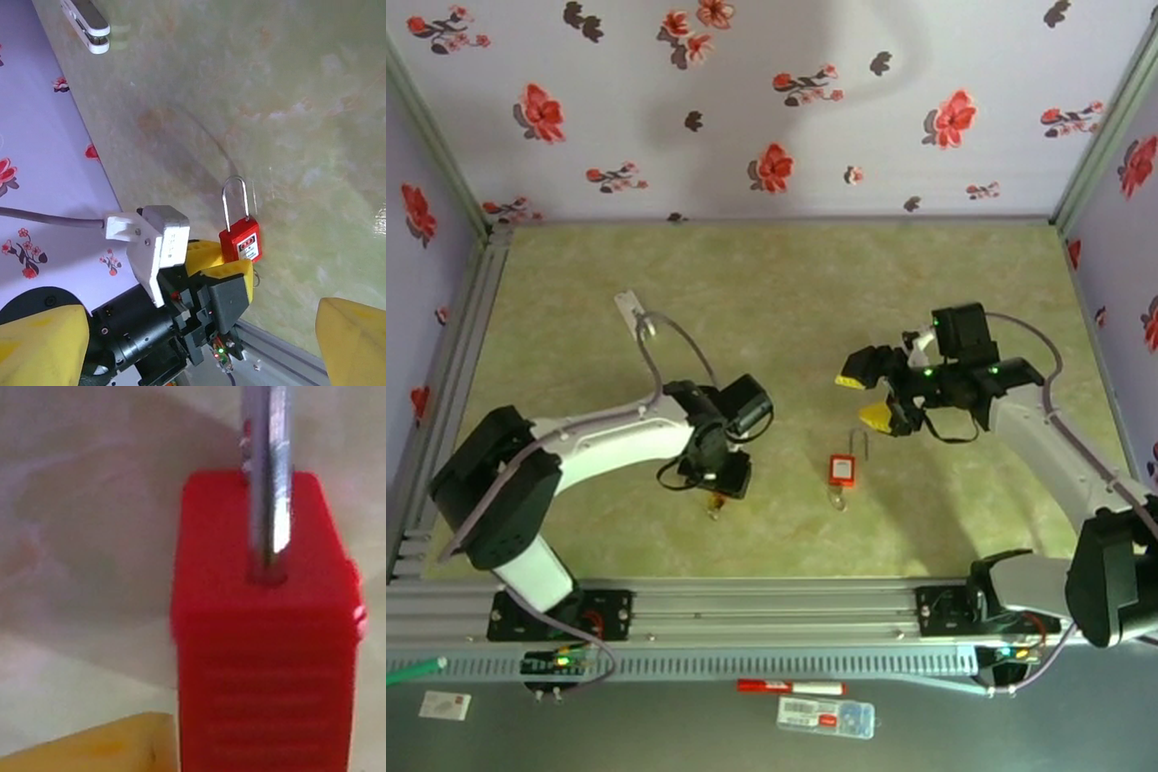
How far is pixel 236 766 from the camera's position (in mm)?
81

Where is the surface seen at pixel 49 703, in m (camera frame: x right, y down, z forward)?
(-0.025, 0.022, 0.126)

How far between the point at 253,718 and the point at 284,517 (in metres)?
0.024

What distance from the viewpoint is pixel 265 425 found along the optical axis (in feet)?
0.312

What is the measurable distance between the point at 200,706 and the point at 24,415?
0.051 metres

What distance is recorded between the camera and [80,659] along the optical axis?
0.395 ft

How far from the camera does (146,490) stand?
10.4cm

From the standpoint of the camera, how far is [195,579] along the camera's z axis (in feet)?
0.247

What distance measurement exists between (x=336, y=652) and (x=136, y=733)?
1.13 inches

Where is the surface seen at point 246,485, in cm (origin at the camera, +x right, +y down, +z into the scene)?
(0.8, -1.4, 9.7)

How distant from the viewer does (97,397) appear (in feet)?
0.317

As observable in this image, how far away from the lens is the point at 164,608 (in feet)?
0.376

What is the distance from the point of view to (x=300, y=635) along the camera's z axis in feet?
0.235

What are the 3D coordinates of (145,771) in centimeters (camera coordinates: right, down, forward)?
(-0.5, 2.2, 8.0)

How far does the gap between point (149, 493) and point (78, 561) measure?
0.017 m

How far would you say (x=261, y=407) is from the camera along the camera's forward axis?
0.094 metres

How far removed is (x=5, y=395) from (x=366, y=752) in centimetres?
9.1
